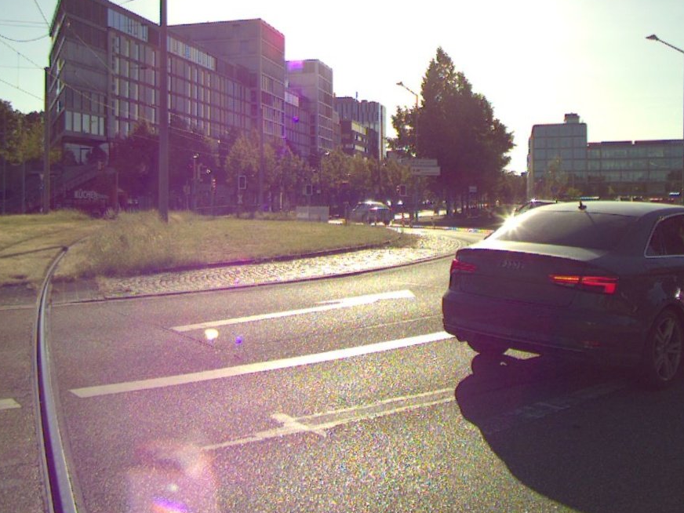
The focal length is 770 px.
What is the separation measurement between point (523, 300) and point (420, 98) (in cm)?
6524

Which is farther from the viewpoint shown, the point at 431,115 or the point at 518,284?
the point at 431,115

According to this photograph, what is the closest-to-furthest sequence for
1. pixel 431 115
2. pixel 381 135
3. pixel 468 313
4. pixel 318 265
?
pixel 468 313
pixel 318 265
pixel 431 115
pixel 381 135

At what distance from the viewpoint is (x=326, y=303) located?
9845mm

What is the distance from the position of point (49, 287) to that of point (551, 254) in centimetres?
759

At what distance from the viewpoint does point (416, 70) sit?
231ft

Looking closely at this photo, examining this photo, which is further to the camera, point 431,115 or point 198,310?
point 431,115

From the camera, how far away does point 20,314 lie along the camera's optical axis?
8840 millimetres

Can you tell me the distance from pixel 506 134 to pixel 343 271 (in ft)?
189

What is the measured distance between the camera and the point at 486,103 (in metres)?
70.3

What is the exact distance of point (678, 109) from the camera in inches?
1738

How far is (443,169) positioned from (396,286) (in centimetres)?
6100

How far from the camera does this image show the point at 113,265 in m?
12.7

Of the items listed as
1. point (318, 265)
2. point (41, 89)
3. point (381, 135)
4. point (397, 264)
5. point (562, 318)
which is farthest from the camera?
point (381, 135)

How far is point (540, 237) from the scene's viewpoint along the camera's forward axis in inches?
252

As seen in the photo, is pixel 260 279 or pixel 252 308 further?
pixel 260 279

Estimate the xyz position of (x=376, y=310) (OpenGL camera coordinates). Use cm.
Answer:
(39, -60, -935)

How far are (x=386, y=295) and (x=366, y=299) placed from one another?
1.26 ft

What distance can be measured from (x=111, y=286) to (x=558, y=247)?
689cm

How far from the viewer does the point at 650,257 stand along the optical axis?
6318 mm

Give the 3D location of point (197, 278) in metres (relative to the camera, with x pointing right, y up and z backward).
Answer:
(-2.25, -0.32, -11.85)

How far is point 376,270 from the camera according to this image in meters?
14.0

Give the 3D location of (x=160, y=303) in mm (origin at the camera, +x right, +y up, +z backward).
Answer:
(-2325, -573, -9784)
